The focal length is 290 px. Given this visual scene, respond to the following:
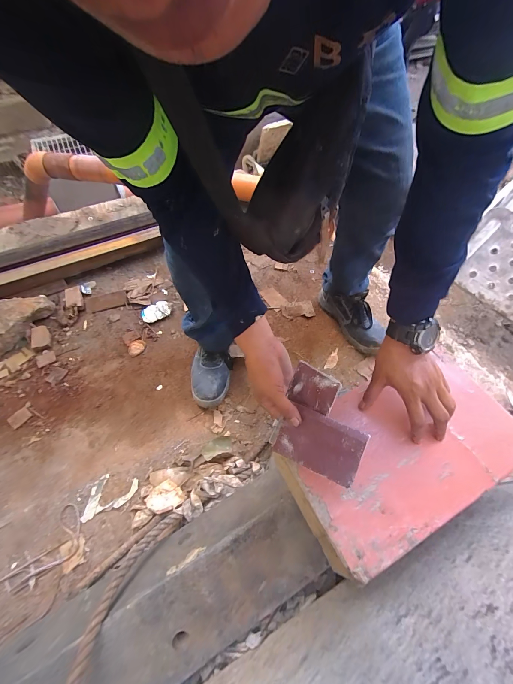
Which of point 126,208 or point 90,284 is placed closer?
point 90,284

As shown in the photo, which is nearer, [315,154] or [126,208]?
[315,154]

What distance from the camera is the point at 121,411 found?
81.0 cm

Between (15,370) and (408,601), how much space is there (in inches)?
42.28

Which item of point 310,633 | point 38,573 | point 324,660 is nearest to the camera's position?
point 324,660

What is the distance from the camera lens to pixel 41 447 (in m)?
0.76

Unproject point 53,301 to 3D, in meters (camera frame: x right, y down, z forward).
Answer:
(-0.702, -0.139, 0.993)

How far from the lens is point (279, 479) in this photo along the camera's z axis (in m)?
0.61

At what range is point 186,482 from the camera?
0.70m

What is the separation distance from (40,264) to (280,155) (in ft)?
3.48

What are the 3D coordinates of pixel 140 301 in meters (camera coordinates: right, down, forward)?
(-0.406, -0.142, 1.003)

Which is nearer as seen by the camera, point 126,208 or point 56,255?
point 56,255

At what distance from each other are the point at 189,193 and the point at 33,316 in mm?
875

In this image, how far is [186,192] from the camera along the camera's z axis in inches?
14.02

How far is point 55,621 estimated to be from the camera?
0.53 m

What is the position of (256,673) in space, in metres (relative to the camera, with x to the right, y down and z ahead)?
(0.000, 0.475, 0.410)

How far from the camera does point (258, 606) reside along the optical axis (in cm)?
50.4

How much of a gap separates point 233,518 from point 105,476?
1.183ft

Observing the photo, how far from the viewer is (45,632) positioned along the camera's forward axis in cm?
51.5

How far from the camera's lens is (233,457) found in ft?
2.38

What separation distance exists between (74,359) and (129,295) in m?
0.27

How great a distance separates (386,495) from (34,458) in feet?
2.75

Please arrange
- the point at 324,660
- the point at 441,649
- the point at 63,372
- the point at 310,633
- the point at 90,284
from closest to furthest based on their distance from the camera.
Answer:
the point at 441,649
the point at 324,660
the point at 310,633
the point at 63,372
the point at 90,284
